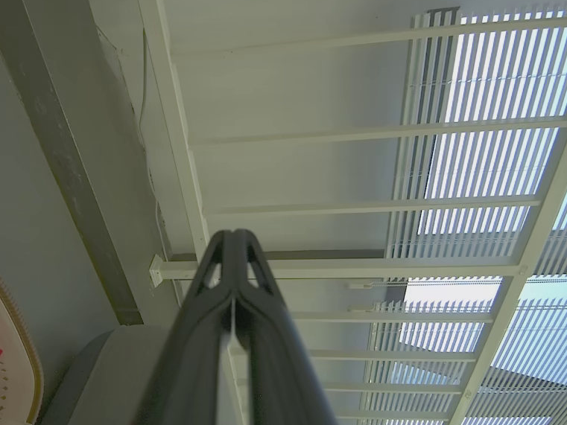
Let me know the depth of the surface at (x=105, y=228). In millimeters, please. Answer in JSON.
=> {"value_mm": 760}
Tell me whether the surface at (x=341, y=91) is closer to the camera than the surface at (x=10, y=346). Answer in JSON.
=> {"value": false}
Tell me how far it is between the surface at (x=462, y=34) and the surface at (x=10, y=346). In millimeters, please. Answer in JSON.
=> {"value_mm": 1002}
